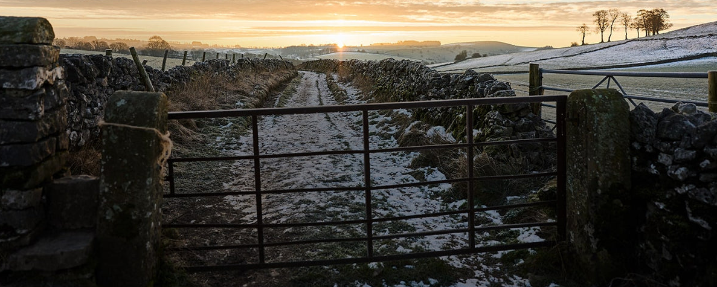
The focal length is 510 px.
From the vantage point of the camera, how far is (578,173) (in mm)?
4081

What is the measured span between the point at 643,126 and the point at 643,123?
0.08 feet

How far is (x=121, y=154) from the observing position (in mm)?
3567

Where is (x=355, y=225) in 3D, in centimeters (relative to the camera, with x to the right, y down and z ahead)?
(-3, 91, 558)

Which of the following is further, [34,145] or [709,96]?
[709,96]

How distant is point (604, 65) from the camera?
31252 mm

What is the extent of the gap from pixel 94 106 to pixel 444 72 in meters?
8.73

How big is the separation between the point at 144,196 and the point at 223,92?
12.8 meters

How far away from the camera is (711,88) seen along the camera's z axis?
5561mm

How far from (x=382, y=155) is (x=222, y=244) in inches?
167

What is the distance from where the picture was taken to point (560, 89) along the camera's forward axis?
8.30m

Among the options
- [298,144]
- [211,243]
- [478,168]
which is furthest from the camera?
[298,144]

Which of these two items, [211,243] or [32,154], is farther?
[211,243]

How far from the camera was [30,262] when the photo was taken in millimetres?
3478

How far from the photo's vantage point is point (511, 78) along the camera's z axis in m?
25.8

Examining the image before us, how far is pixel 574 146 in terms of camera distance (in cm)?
410

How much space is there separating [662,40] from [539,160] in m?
46.3

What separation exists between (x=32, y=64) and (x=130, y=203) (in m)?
1.14

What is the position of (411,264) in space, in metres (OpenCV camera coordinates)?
(0.47, 1.08, 4.52)

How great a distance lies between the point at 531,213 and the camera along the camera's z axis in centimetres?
540

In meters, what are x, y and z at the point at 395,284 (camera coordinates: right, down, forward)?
(0.30, 1.17, 4.18)

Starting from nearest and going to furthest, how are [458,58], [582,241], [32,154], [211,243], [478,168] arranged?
1. [32,154]
2. [582,241]
3. [211,243]
4. [478,168]
5. [458,58]

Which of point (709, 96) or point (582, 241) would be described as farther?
point (709, 96)
